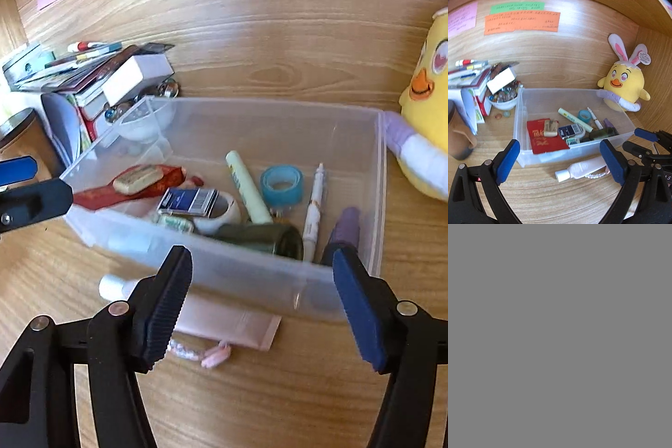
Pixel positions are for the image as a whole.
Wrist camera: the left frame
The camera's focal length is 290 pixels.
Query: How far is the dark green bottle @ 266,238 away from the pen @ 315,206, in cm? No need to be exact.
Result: approx. 7 cm
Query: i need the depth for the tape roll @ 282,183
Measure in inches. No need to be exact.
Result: approx. 10 in
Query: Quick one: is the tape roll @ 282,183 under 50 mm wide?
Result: yes
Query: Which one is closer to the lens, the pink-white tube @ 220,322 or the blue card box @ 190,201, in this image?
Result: the pink-white tube
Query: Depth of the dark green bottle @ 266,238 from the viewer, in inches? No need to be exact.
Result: approx. 7 in
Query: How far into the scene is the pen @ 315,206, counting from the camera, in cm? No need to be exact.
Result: approx. 24 cm
